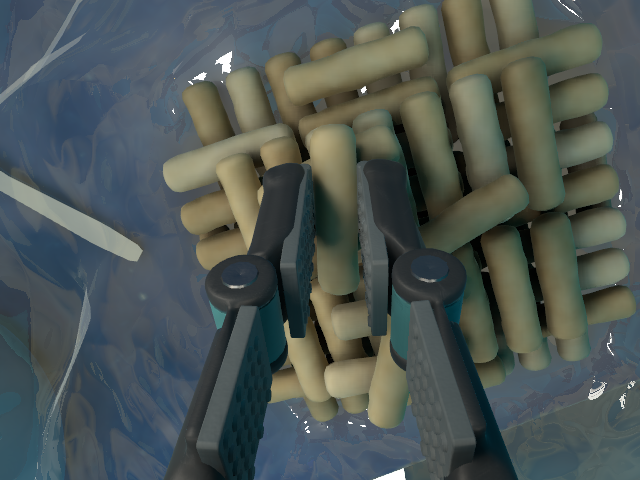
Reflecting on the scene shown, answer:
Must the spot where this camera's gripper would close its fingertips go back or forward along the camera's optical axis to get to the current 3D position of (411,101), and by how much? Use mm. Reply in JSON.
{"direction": "forward", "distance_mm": 21}

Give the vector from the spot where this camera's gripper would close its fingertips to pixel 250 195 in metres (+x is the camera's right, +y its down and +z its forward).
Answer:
(-0.028, -0.012, 0.032)

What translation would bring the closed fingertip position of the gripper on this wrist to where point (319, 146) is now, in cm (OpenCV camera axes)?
(-0.4, -2.2, 0.2)

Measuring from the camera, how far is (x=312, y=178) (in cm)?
15.4

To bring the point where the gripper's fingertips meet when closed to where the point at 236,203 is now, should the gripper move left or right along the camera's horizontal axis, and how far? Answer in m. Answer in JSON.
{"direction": "left", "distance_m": 0.033}

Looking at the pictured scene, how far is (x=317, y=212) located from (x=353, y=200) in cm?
1.1

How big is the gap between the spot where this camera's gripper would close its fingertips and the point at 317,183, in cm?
1.5

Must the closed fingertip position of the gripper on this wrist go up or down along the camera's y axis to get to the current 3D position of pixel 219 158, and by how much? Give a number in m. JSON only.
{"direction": "up", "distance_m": 0.025}

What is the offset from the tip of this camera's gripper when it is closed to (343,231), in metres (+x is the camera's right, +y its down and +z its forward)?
(0.003, 0.001, 0.010)

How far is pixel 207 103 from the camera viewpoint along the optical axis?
0.18m

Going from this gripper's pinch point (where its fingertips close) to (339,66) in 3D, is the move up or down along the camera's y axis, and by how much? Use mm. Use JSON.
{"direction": "up", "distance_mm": 53}

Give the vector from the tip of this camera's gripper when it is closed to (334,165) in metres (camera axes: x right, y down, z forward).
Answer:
(0.000, -0.017, 0.003)

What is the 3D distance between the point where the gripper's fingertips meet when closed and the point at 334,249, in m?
0.01

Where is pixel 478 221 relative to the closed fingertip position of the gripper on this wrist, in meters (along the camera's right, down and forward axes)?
(0.045, -0.002, 0.019)

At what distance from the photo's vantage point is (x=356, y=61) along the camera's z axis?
16.3 centimetres

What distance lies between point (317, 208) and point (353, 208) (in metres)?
0.01

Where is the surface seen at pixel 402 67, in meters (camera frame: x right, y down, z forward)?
(0.027, -0.057, 0.165)

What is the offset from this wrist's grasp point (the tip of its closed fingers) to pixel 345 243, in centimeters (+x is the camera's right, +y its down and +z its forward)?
(0.3, 0.5, 1.1)

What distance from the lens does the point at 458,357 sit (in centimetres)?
8.5

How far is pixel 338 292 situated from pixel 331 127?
0.05m
